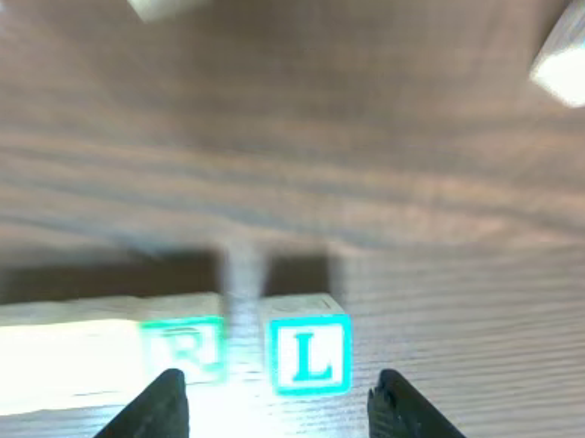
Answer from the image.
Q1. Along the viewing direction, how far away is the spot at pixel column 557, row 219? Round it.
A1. Looks like 22 cm.

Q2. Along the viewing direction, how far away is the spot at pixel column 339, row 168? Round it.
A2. Looks like 20 cm.

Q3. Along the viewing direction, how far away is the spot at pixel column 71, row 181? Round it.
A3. Looks like 19 cm.

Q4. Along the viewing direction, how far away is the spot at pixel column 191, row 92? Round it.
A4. Looks like 19 cm.

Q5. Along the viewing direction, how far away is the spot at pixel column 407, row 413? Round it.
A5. Looks like 7 cm.

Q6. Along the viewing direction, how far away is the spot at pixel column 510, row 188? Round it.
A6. Looks like 22 cm.

